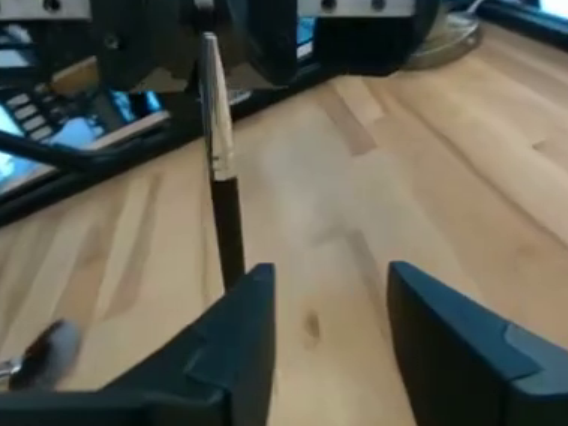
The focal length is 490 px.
how much to move the arm left or right and up or down so it lines up with the silver ferrule at (215, 102)
(Unit: cm)
Move the gripper 3.0 cm left and 3.7 cm up.
What is the lateral distance, with direction, from the gripper tips to the dark-handled brush at (32, 371), in cm?
Probably 19.7 cm left.
